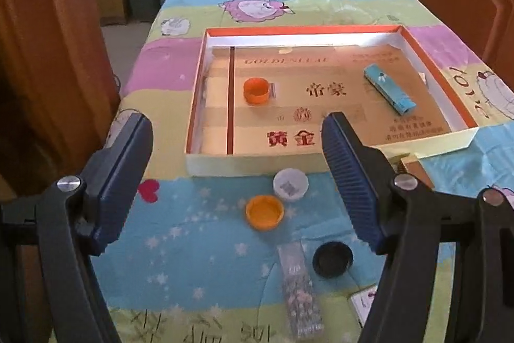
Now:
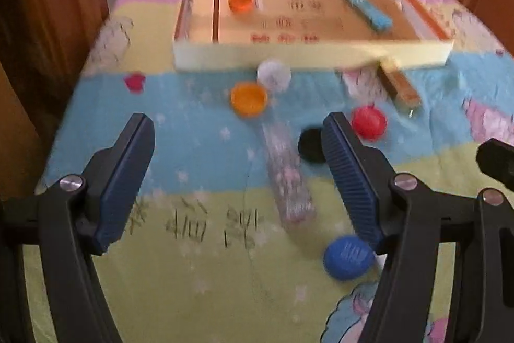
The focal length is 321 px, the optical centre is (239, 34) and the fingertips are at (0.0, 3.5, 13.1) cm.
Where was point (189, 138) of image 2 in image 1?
[204, 253]
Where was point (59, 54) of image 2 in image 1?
[68, 155]
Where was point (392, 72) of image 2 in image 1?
[412, 165]
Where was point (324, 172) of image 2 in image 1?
[339, 286]
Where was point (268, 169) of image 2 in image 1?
[282, 287]
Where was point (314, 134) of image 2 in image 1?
[330, 247]
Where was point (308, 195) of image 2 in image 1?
[319, 316]
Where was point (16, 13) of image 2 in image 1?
[19, 127]
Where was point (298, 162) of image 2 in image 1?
[311, 282]
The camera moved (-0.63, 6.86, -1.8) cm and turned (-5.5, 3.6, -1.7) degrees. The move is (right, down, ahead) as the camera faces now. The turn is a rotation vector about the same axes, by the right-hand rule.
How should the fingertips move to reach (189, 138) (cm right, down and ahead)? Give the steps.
In image 1: (204, 253)
Lens distortion: too large to triangulate
Depth ≈ 23.4 cm
Right of the camera ≈ -3.8 cm
Down from the camera ≈ 7.9 cm
From the fingertips = (right, down, depth) - fingertips = (-3.8, 7.9, 23.4) - (0.0, 3.5, 13.1) = (-3.8, 4.4, 10.3) cm
Would the fingertips close on that exact spot? no
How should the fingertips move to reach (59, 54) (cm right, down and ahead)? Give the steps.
In image 1: (68, 155)
Lens distortion: too large to triangulate
Depth ≈ 27.0 cm
Right of the camera ≈ -17.0 cm
Down from the camera ≈ 1.9 cm
From the fingertips = (right, down, depth) - fingertips = (-17.0, 1.9, 27.0) - (0.0, 3.5, 13.1) = (-17.0, -1.6, 13.9) cm
Would the fingertips close on that exact spot? no
